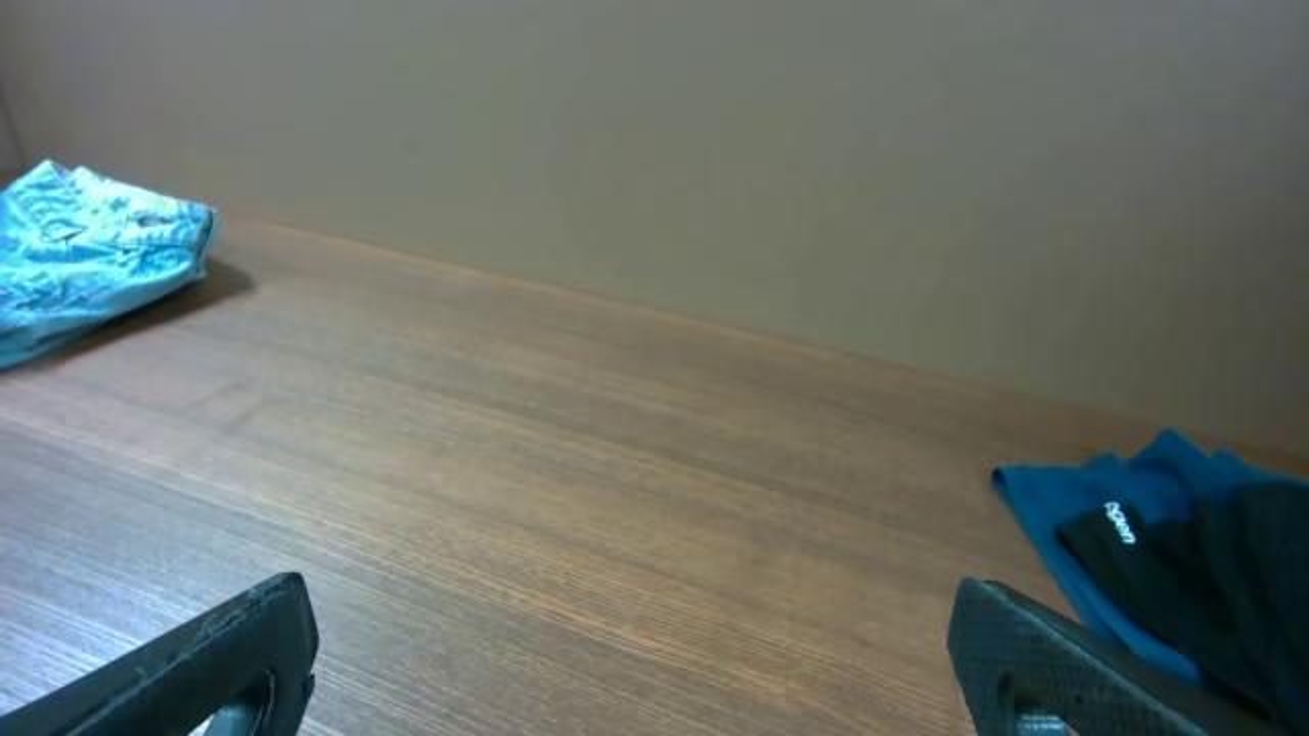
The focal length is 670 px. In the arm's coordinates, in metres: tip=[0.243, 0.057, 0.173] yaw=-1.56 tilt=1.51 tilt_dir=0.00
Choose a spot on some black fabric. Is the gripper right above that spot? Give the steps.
Black fabric: at (1207, 575)
Where the gripper would land: below the picture
Offset right in the picture ≈ 0.329 m
Offset up in the picture ≈ 0.201 m
Picture right, in the arm's axes = (cos(yaw), sin(yaw)) = (cos(-1.56), sin(-1.56)) = (0.011, -1.000)
Picture up, in the arm's axes = (-sin(yaw), cos(yaw)) = (1.000, 0.011)
Move = offset right * picture right + offset up * picture up = 0.329 * (0.011, -1.000) + 0.201 * (1.000, 0.011) = (0.205, -0.327) m
New position = tip + move = (0.243, 0.057) + (0.205, -0.327) = (0.448, -0.270) m
Distance to move = sqrt(0.205^2 + (-0.327)^2) = 0.386 m
Lined up (within 0.02 m)? 0.386 >= 0.02, so no
